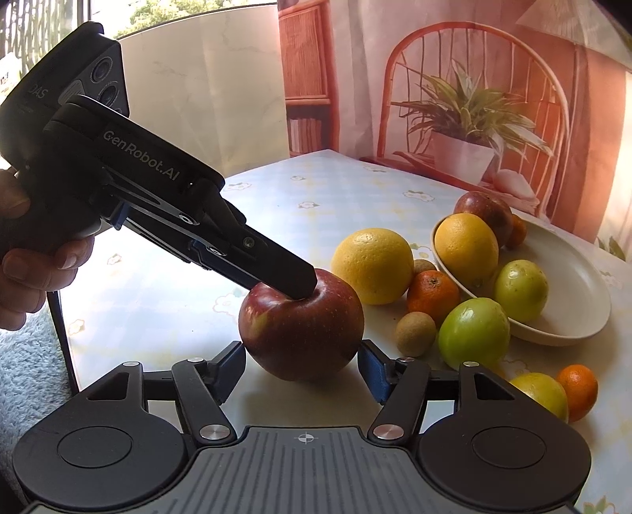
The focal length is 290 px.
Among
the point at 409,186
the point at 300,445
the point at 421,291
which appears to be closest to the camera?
the point at 300,445

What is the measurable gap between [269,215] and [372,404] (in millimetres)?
279

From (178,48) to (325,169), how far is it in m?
0.777

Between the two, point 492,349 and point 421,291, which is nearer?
point 492,349

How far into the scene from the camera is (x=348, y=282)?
0.203 meters

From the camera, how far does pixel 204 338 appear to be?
0.202 meters

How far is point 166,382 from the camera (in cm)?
8.2

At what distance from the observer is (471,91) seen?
1.348ft

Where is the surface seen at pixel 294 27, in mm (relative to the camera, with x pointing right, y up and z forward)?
(-18, 664, 583)

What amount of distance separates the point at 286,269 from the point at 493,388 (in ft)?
0.294

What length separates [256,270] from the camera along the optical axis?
123mm

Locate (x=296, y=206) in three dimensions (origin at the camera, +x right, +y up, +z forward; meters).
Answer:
(-0.008, 0.094, 0.391)

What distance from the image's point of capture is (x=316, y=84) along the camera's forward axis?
0.655 meters

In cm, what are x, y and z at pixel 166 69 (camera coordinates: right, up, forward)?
(-46.5, 70.7, 75.1)

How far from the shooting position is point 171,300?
239 mm

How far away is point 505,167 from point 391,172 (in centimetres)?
23.6

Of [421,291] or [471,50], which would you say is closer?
[421,291]

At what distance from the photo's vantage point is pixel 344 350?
12.1 centimetres

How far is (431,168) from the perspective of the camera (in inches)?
22.31

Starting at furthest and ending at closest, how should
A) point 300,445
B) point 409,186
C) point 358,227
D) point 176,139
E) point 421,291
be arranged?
1. point 176,139
2. point 409,186
3. point 358,227
4. point 421,291
5. point 300,445

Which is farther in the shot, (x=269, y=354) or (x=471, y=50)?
(x=471, y=50)

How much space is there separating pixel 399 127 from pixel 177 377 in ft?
2.175

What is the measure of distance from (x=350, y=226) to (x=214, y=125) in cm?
84.1
